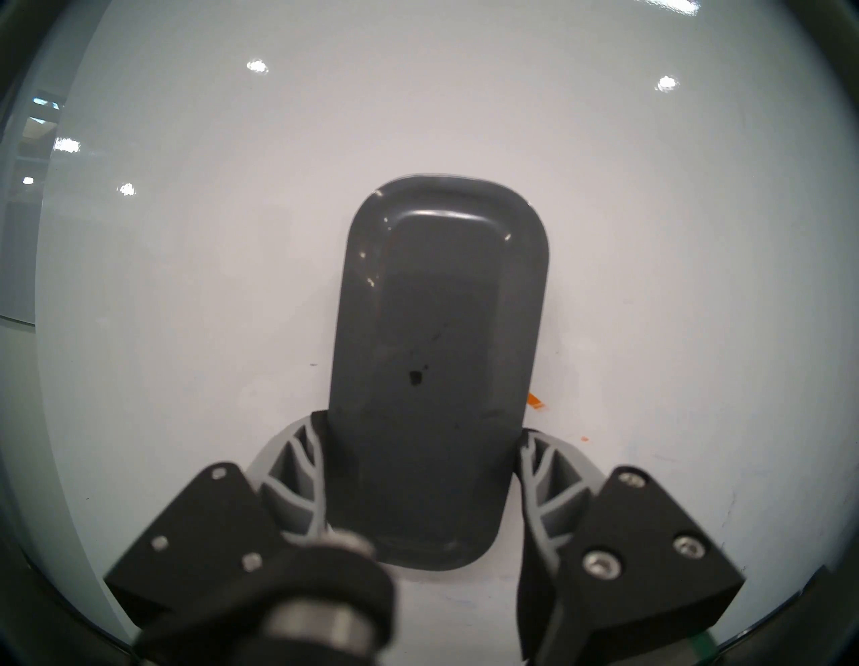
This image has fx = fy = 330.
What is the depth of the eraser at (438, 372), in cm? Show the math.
Real size: about 6.0 cm
Opposite edges: (333, 357), (529, 386)
Size in pixels = sqrt((529 - 333)^2 + (386 - 357)^2) = 198 px
Depth = focal length * real size / size in pixels = 330 * 6.0 / 198 = 10.0 cm
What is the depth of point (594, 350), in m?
0.104
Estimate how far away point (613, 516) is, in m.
0.060
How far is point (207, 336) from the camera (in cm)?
11.8
